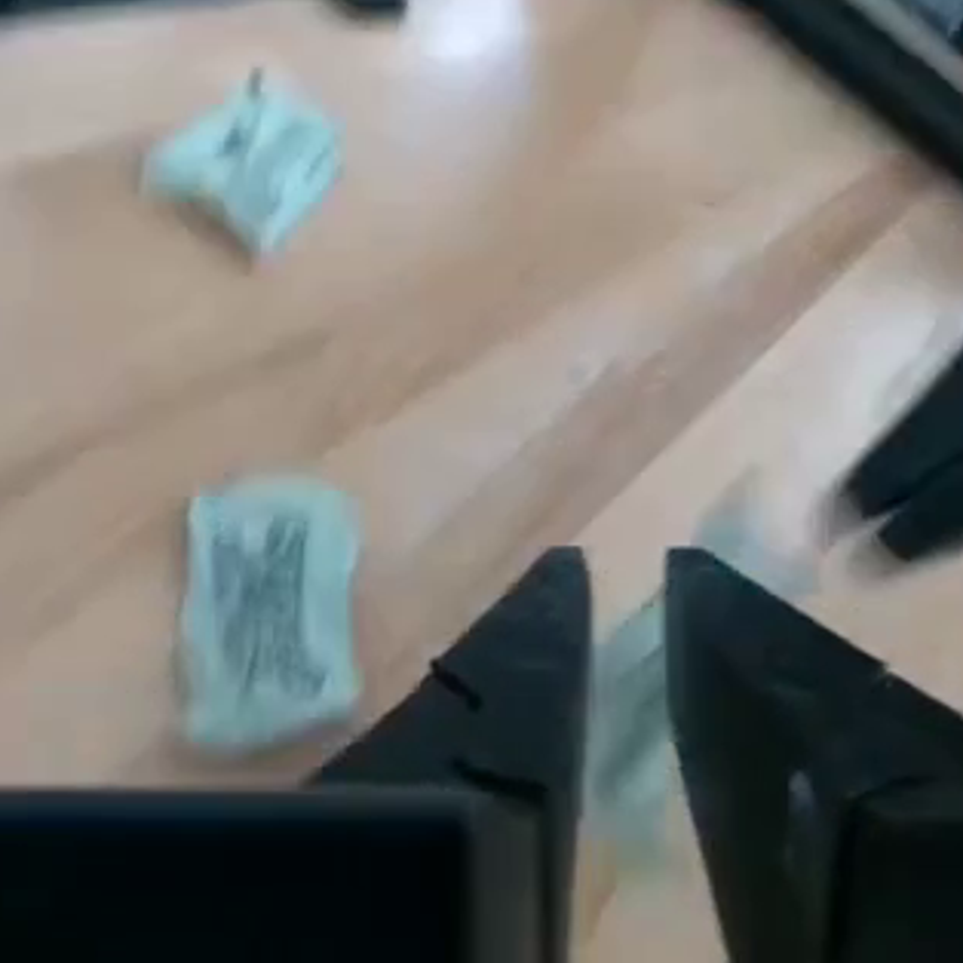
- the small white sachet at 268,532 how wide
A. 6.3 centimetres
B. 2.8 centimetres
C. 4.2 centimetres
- B.
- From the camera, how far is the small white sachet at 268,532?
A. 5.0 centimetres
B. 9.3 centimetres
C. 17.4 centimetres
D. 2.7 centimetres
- C.
